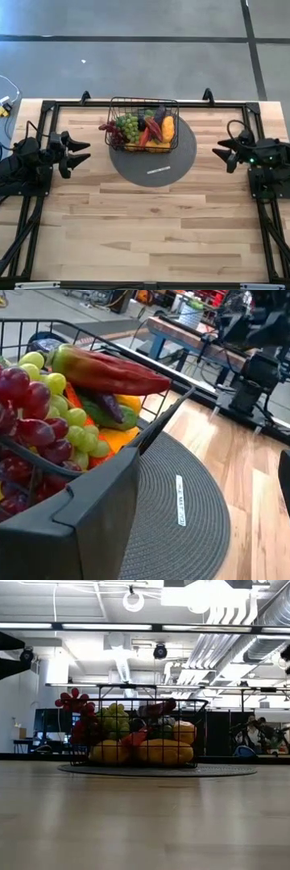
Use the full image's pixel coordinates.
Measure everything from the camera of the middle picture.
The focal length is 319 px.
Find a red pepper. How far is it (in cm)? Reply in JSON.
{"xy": [112, 372], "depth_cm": 33.9}
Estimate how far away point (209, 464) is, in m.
0.509
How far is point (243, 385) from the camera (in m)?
0.753
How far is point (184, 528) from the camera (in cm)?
35.3
